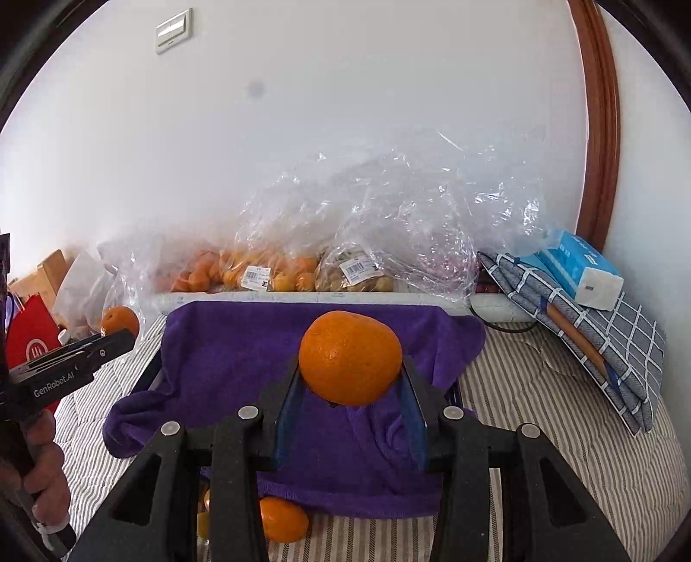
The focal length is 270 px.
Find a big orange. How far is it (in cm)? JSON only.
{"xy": [351, 356], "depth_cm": 9.9}
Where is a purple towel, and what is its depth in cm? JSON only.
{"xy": [349, 463], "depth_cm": 18.3}
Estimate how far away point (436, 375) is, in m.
0.224
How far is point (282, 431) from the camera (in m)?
0.073
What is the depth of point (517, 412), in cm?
20.3
